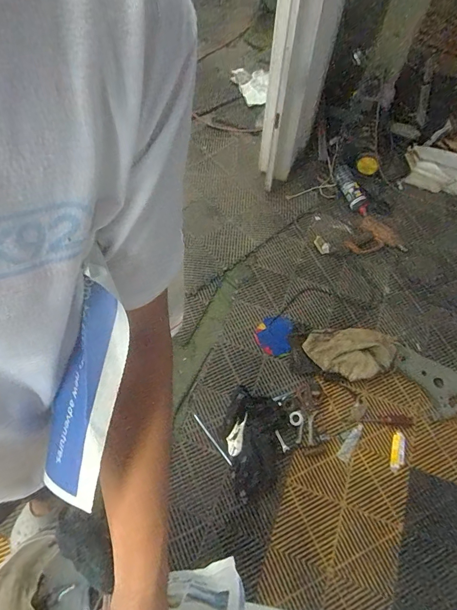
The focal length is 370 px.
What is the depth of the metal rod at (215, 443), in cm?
131.0
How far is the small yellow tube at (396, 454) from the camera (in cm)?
131.5
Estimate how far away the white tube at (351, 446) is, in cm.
132.1
